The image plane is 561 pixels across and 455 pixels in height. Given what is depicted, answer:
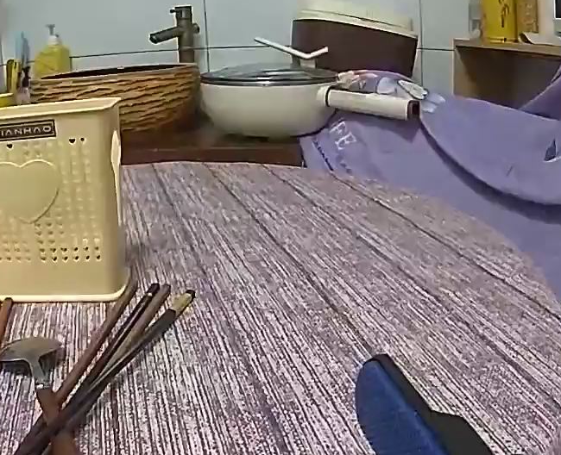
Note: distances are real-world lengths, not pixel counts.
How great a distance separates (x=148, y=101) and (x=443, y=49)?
0.863 metres

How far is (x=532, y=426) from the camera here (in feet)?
0.857

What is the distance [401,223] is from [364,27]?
2.311 feet

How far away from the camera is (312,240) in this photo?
52.7cm

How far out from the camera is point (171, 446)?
251mm

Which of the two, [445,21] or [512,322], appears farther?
[445,21]

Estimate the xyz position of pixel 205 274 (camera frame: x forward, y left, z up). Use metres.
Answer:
(0.450, 0.063, -0.040)

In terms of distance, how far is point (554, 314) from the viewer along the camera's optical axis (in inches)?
14.75

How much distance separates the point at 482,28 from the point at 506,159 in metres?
0.606

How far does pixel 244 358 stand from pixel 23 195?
201 mm

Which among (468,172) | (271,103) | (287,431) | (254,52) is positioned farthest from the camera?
(254,52)

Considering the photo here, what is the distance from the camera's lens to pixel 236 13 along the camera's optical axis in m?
1.317

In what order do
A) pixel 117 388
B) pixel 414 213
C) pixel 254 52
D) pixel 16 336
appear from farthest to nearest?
pixel 254 52 > pixel 414 213 > pixel 16 336 > pixel 117 388

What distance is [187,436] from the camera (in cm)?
25.9

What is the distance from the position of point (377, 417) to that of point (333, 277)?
1.119 feet

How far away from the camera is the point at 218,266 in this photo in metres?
0.468

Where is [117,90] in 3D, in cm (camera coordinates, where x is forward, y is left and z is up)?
(95.3, 30.3, 26.4)

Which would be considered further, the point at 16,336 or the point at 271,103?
the point at 271,103

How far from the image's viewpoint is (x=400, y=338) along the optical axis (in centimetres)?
35.6

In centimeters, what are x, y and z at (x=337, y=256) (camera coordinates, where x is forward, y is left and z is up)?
(48.8, -5.3, -2.6)

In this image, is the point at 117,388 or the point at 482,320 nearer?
the point at 117,388

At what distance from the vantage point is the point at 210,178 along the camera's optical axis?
0.750 meters

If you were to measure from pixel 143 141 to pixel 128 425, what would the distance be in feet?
2.663
